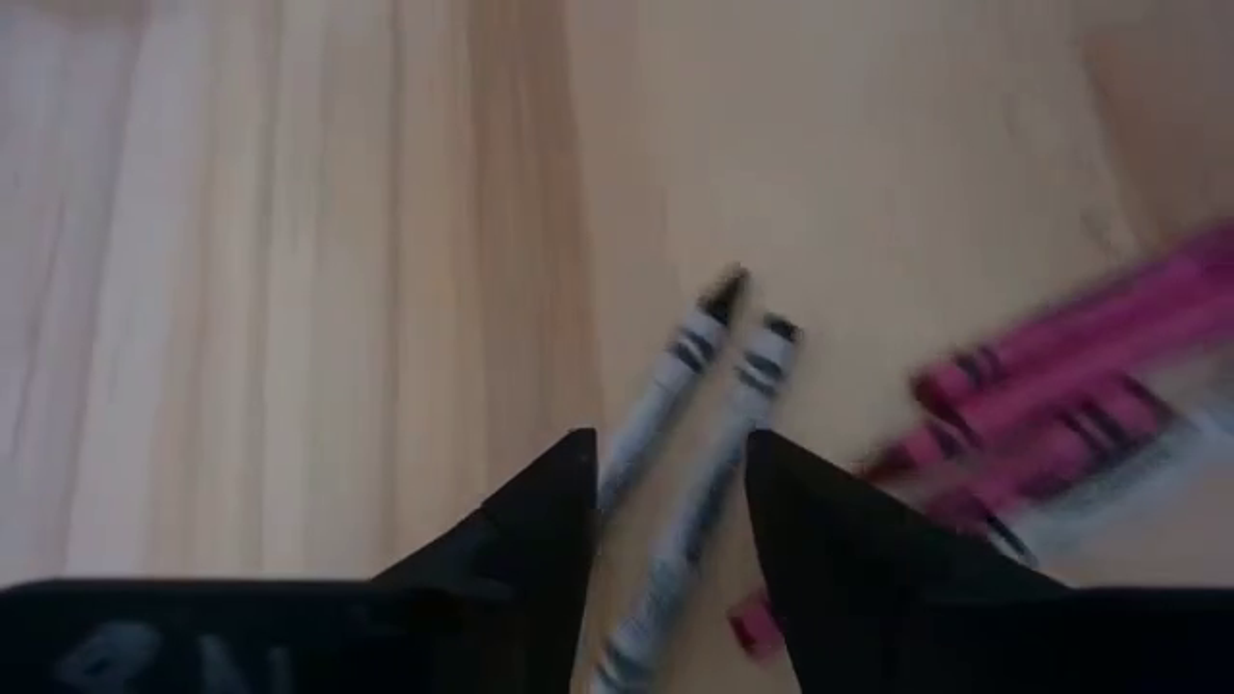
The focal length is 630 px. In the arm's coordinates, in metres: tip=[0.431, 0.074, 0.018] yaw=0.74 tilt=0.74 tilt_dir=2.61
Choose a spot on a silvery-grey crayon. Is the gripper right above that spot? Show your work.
Silvery-grey crayon: pixel (631, 656)
Going straight down, the gripper lands at: (693, 475)
Error right in the image ≈ -0.014 m
Error up in the image ≈ -0.033 m
Image right, in the arm's axes = (cos(yaw), sin(yaw)) = (cos(0.74), sin(0.74)) = (0.738, 0.674)
Image up, in the arm's axes = (-sin(yaw), cos(yaw)) = (-0.674, 0.738)
Move = error right × image right + error up × image up = -0.014 × (0.738, 0.674) + (-0.033) × (-0.674, 0.738) = (0.012, -0.034) m
New position = tip + move = (0.431, 0.074) + (0.012, -0.034) = (0.443, 0.040) m
Distance to move = √(0.012² + (-0.034)²) = 0.036 m
Lined up (within 0.02 m)? 0.036 ≥ 0.02, so no
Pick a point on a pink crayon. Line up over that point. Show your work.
Pink crayon: pixel (1146, 292)
Going straight down, the gripper lands at: (693, 475)
Error right in the image ≈ 0.082 m
Error up in the image ≈ 0.027 m
Image right, in the arm's axes = (cos(yaw), sin(yaw)) = (cos(0.74), sin(0.74)) = (0.738, 0.674)
Image up, in the arm's axes = (-sin(yaw), cos(yaw)) = (-0.674, 0.738)
Move = error right × image right + error up × image up = 0.082 × (0.738, 0.674) + 0.027 × (-0.674, 0.738) = (0.042, 0.075) m
New position = tip + move = (0.431, 0.074) + (0.042, 0.075) = (0.473, 0.149) m
Distance to move = √(0.042² + 0.075²) = 0.086 m
Already lined up (within 0.02 m)? 0.086 ≥ 0.02, so no
